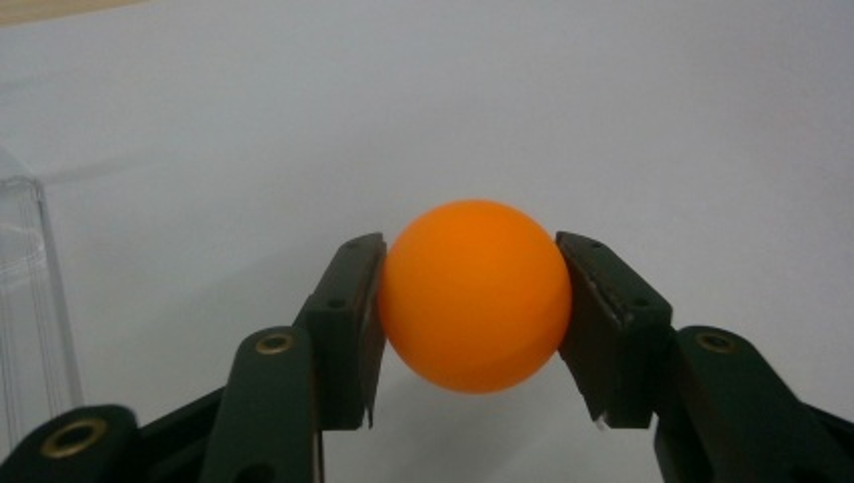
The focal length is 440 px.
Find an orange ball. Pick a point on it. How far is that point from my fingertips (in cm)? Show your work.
Where the fingertips would meet: pixel (464, 270), depth ≈ 11.4 cm
Orange ball: pixel (476, 292), depth ≈ 6.9 cm
Forward = object depth - fingertip depth = 6.9 - 11.4 = -4.5 cm
Right of the fingertips ≈ -0.2 cm
Down from the fingertips ≈ 0.1 cm
Total distance = √(forward² + right² + down²) = √((-4.5)² + (-0.2)² + 0.1²) = 4.5 cm
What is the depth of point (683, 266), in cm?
18.8
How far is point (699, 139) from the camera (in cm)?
23.2
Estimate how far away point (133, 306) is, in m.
0.156
